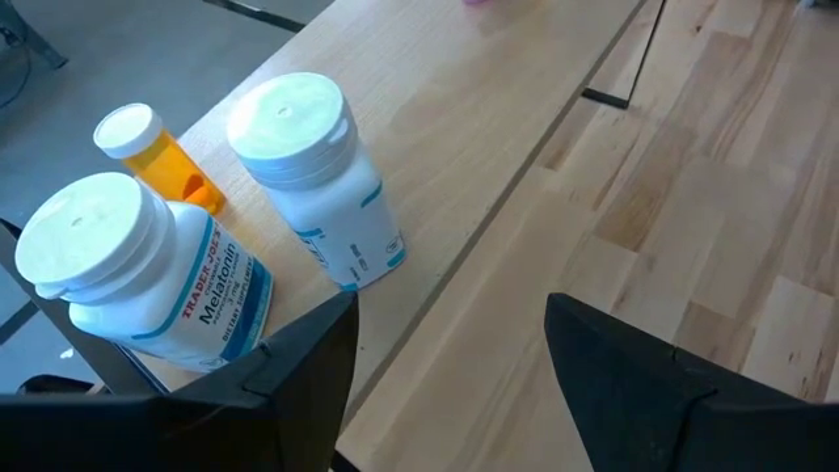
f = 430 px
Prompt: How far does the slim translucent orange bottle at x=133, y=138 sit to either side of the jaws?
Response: 132 millimetres to the left

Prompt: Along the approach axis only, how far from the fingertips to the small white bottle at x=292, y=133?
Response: about 36 millimetres

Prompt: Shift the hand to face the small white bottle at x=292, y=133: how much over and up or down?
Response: 50 millimetres to the left, then 42 millimetres up

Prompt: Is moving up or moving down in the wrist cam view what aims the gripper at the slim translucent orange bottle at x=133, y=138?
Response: up

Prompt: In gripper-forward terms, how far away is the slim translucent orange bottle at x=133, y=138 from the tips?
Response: about 83 millimetres

